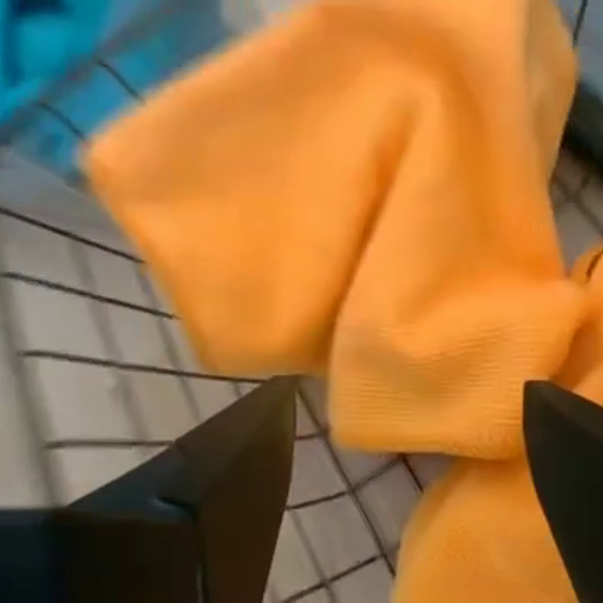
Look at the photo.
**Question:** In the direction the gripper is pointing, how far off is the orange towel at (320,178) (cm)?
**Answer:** 7.1

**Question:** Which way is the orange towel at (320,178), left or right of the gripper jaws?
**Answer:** left

